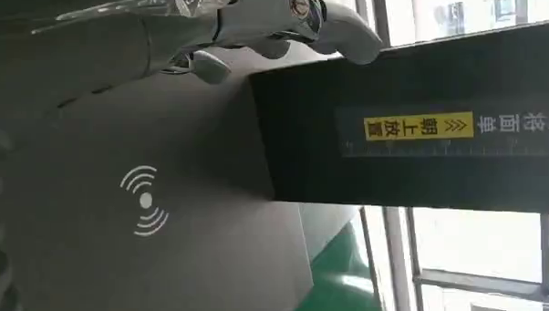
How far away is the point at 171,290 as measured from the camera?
12.29 inches

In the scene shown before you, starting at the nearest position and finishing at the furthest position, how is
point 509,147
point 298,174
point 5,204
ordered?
1. point 5,204
2. point 509,147
3. point 298,174

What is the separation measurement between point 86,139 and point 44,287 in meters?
0.090

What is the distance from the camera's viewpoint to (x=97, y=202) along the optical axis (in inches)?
10.14

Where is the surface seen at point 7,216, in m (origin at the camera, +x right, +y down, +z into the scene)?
(-0.141, 0.032, 0.208)

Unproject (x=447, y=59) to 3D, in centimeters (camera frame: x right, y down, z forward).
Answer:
(13.3, -7.4, 29.6)

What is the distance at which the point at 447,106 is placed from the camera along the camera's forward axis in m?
0.305

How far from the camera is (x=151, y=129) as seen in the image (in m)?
0.304

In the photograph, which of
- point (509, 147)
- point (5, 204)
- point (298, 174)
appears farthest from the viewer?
point (298, 174)

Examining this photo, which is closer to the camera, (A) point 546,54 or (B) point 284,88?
(A) point 546,54

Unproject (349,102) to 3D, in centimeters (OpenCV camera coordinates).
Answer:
(6.8, -4.8, 35.3)

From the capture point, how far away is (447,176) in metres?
0.320

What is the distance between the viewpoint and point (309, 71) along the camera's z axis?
369mm

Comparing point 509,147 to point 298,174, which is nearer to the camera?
point 509,147

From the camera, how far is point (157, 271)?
299 mm

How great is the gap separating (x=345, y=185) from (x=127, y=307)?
0.709ft

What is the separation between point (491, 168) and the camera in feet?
0.981

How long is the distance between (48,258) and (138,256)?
6.7 centimetres

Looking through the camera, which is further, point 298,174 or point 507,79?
point 298,174

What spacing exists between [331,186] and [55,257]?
247 mm

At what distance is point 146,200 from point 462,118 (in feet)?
0.823

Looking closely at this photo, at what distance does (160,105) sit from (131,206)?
83mm

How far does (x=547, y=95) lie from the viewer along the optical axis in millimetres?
265
